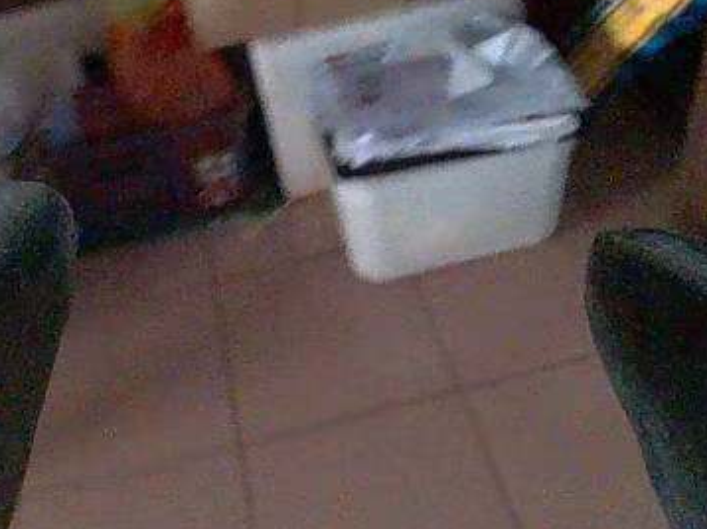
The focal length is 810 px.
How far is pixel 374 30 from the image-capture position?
107.5cm

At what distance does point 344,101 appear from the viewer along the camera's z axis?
1013 mm

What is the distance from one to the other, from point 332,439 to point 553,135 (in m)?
0.46

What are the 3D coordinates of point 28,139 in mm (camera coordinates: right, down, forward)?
(-479, -184, 1126)

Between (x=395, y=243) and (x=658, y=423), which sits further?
(x=395, y=243)

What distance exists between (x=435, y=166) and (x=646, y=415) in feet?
2.97

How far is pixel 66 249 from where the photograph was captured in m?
0.10

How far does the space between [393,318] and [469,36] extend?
39.2 centimetres

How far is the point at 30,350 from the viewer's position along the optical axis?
0.08 meters

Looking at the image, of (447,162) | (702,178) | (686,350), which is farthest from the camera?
(447,162)

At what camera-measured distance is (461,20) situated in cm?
108.5

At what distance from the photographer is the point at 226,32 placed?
106.3cm

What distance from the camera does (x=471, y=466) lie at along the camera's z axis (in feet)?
3.11

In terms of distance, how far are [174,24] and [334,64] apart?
0.780 feet

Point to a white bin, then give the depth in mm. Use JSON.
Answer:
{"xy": [451, 160], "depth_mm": 988}

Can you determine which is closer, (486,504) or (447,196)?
(486,504)

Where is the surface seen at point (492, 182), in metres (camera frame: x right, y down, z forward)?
(0.175, -0.106, 1.030)

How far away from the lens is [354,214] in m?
1.04
